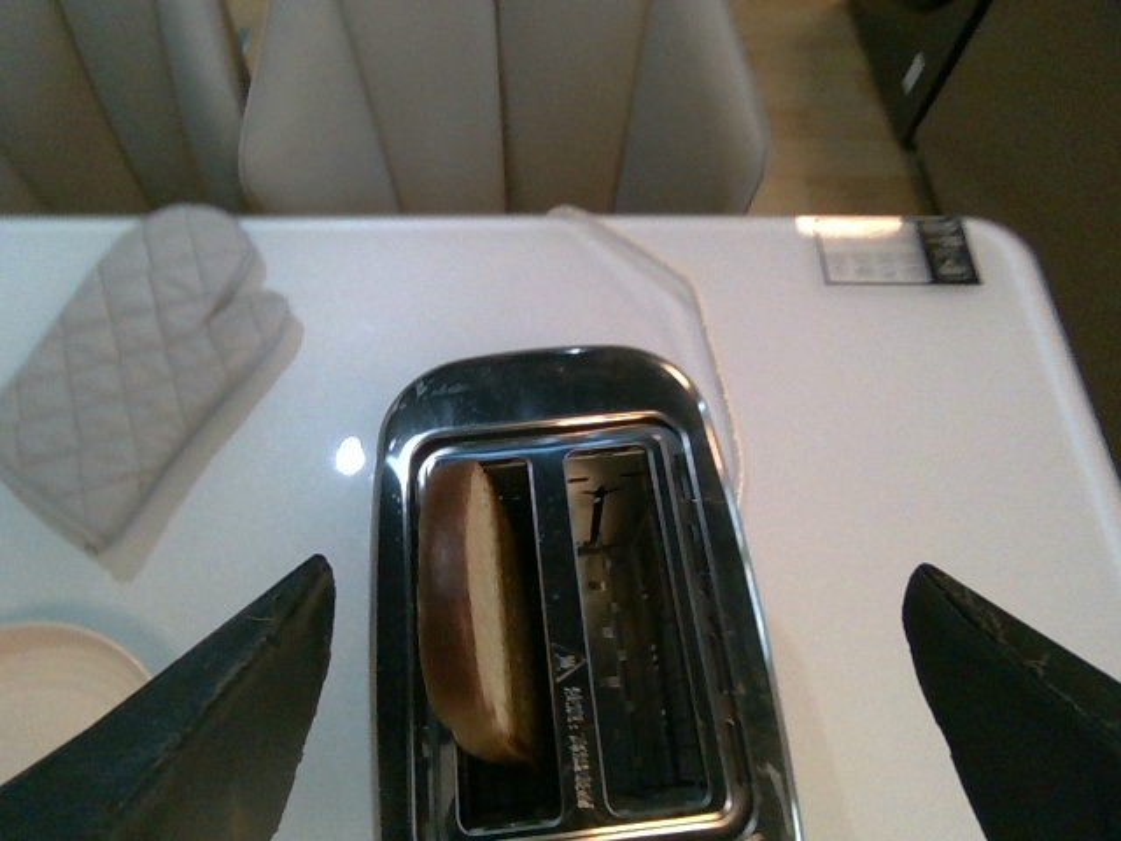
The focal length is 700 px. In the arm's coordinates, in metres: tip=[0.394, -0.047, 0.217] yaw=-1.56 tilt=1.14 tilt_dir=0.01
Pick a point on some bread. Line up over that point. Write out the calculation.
Bread: pixel (470, 605)
Spot straight below the gripper: (578, 783)
Offset right in the picture: about -0.035 m
Offset up in the picture: about 0.038 m
Picture right, in the arm's axes = (cos(yaw), sin(yaw)) = (cos(-1.56), sin(-1.56)) = (0.011, -1.000)
Picture up, in the arm's axes = (-sin(yaw), cos(yaw)) = (1.000, 0.011)
Move = offset right * picture right + offset up * picture up = -0.035 * (0.011, -1.000) + 0.038 * (1.000, 0.011) = (0.038, 0.035) m
Target = tip + move = (0.394, -0.047) + (0.038, 0.035) = (0.432, -0.012) m
Length of the move = sqrt(0.038^2 + 0.035^2) = 0.052 m
Lined up already (within 0.02 m)? 0.052 >= 0.02, so no
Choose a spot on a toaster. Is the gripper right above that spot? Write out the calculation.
Toaster: pixel (570, 396)
Spot straight below the gripper: (578, 783)
Offset right in the picture: about -0.003 m
Offset up in the picture: about 0.154 m
Picture right, in the arm's axes = (cos(yaw), sin(yaw)) = (cos(-1.56), sin(-1.56)) = (0.011, -1.000)
Picture up, in the arm's axes = (-sin(yaw), cos(yaw)) = (1.000, 0.011)
Move = offset right * picture right + offset up * picture up = -0.003 * (0.011, -1.000) + 0.154 * (1.000, 0.011) = (0.154, 0.005) m
Target = tip + move = (0.394, -0.047) + (0.154, 0.005) = (0.548, -0.042) m
Length of the move = sqrt(0.154^2 + 0.005^2) = 0.154 m
Lined up (within 0.02 m)? 0.154 >= 0.02, so no
